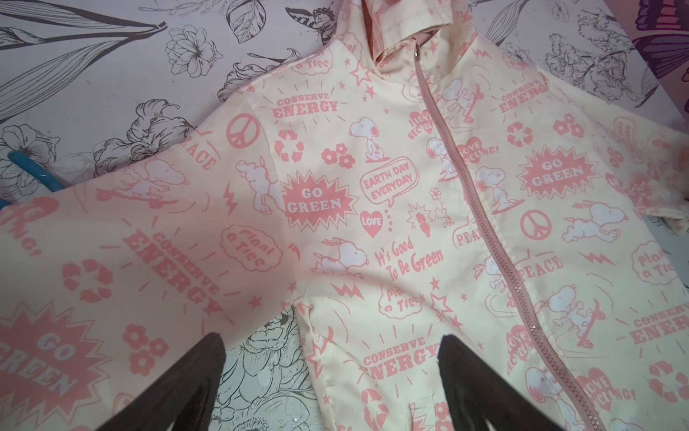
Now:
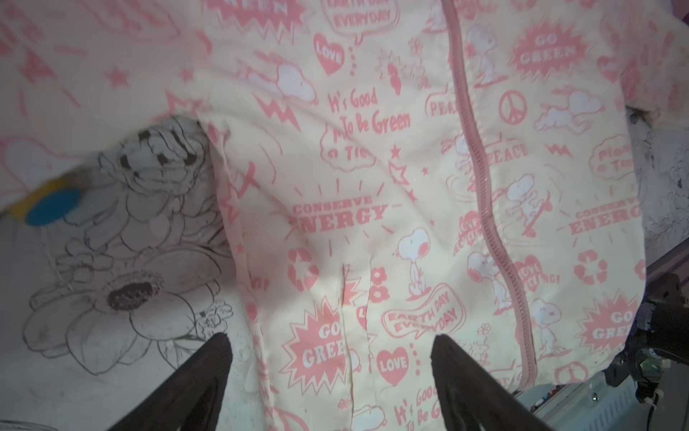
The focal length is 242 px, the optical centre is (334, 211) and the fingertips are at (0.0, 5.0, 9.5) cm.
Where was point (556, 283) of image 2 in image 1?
[631, 399]
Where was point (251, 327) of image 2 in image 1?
out of view
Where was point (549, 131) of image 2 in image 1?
[581, 242]
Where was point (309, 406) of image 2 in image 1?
out of view
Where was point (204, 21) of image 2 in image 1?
[291, 233]
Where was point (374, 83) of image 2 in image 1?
[408, 232]
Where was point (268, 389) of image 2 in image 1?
out of view
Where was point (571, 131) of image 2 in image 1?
[602, 240]
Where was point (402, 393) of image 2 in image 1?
out of view
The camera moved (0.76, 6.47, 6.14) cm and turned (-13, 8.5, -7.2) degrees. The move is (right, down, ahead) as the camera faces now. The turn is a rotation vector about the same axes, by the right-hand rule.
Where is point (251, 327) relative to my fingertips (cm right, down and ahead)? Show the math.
Same point in image 1: out of view, so can't triangulate
Depth ≈ 15.3 cm
Right of the camera ≈ -5.2 cm
Down from the camera ≈ 6.9 cm
Offset = (right, down, depth) − fingertips = (-5.2, 6.9, 15.3) − (0.0, 5.0, 9.5) = (-5.2, 1.9, 5.8) cm
Is that point where the fingertips would close? no
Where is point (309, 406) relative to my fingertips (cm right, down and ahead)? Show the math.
Same point in image 1: out of view, so can't triangulate
Depth ≈ 16.5 cm
Right of the camera ≈ -1.7 cm
Down from the camera ≈ 12.5 cm
Offset = (right, down, depth) − fingertips = (-1.7, 12.5, 16.5) − (0.0, 5.0, 9.5) = (-1.7, 7.5, 7.0) cm
Is that point where the fingertips would close? no
